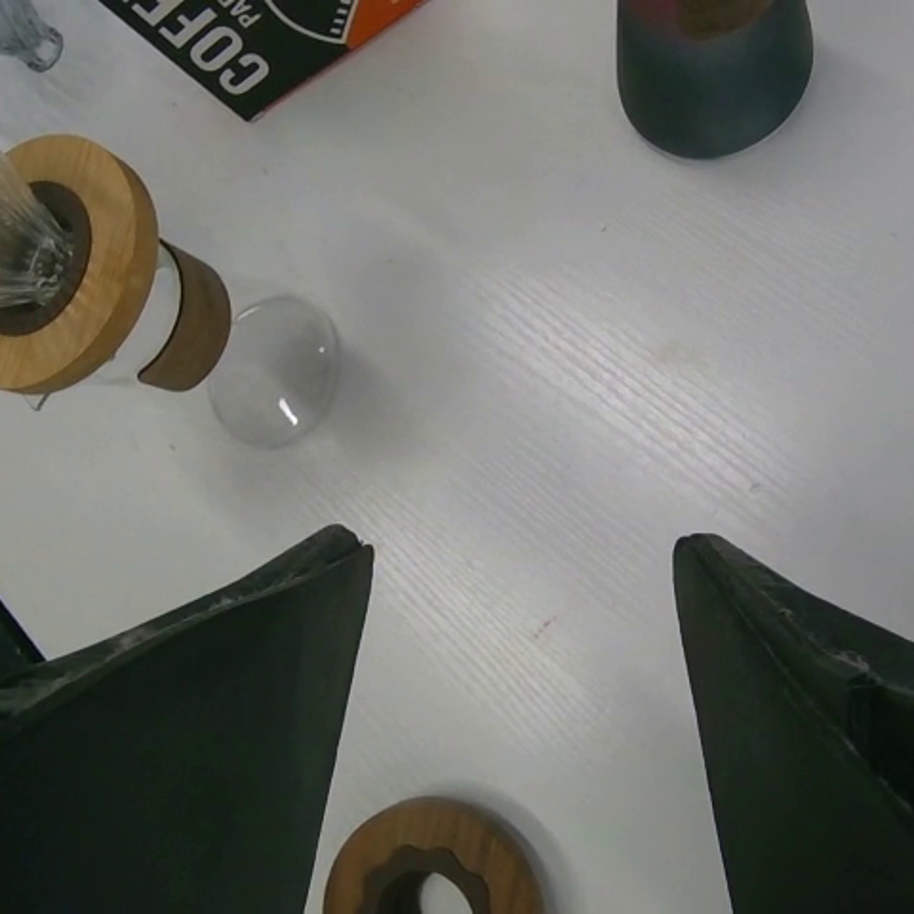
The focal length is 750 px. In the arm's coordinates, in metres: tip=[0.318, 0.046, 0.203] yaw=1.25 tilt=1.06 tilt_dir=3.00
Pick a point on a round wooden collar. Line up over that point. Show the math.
Round wooden collar: pixel (416, 838)
Where the gripper would land: (653, 561)
Error right in the image ~ -0.100 m
Error up in the image ~ -0.120 m
Image right, in the arm's axes = (cos(yaw), sin(yaw)) = (cos(1.25), sin(1.25)) = (0.315, 0.949)
Image up, in the arm's axes = (-sin(yaw), cos(yaw)) = (-0.949, 0.315)
Move = error right * image right + error up * image up = -0.100 * (0.315, 0.949) + (-0.120) * (-0.949, 0.315) = (0.082, -0.133) m
Target = tip + move = (0.318, 0.046) + (0.082, -0.133) = (0.400, -0.087) m
Length of the move = sqrt(0.082**2 + (-0.133)**2) = 0.156 m
Already lined up (within 0.02 m)? 0.156 >= 0.02, so no
